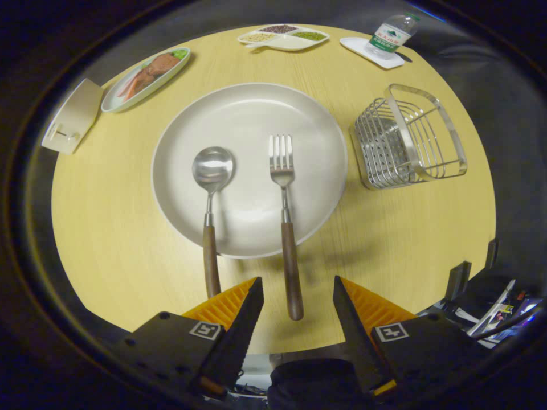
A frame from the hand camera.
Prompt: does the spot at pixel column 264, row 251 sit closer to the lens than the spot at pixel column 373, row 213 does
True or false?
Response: True

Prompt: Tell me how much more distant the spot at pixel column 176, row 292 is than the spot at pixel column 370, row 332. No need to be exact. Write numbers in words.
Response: One hundred twenty-nine millimetres

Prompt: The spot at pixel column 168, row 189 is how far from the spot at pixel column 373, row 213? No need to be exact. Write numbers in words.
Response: Two hundred thirty-four millimetres

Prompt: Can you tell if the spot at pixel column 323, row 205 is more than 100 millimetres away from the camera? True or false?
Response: True

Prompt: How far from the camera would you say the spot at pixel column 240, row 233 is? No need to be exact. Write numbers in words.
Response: One hundred eighty-six millimetres

